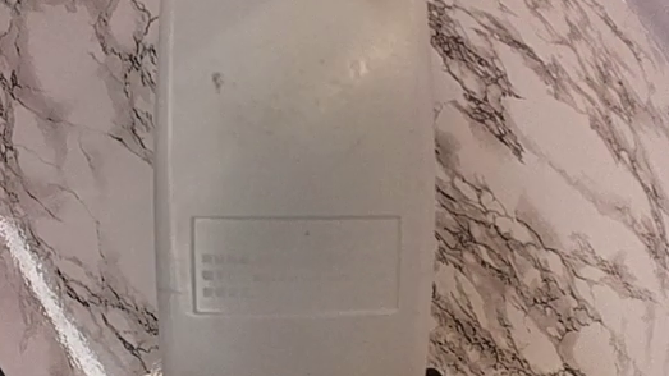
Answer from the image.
the blank rectangular label estimated length: 0.037m
the blank rectangular label width estimate: 0.018m
the white remote control distance from lens: 0.077m
distance between the white remote control @ (296, 173) and the blank rectangular label @ (259, 267): 0.018m
sensor-to-blank rectangular label distance: 0.077m
